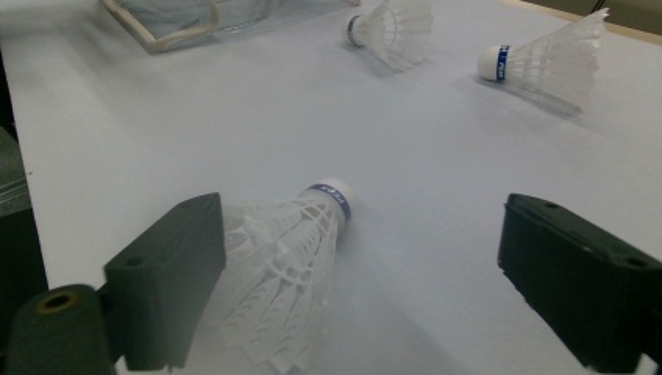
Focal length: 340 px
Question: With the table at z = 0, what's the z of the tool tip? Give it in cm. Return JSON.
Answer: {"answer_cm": 4.8}

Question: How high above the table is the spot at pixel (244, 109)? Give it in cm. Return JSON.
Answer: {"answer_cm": 0.0}

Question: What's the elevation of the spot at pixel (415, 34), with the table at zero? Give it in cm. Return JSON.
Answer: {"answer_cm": 1.9}

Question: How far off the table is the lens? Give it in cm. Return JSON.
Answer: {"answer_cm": 13.2}

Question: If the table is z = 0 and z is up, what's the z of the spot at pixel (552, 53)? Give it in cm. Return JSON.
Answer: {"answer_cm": 3.5}

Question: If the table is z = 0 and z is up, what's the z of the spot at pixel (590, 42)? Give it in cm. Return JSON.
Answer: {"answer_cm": 4.6}

